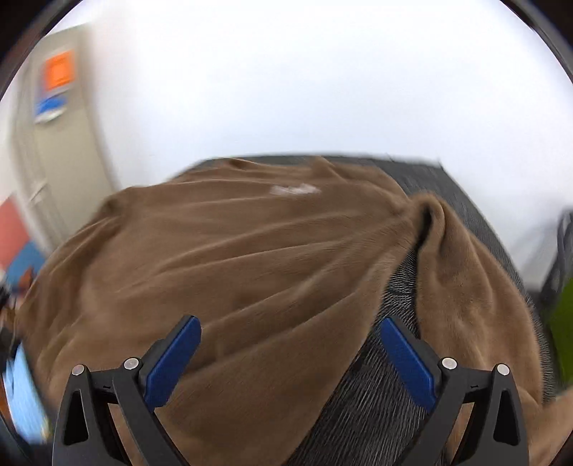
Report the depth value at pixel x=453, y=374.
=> 52 mm.
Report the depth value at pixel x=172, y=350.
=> 73 mm.
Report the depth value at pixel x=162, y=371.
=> 62 mm.
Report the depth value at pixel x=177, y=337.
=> 80 mm.
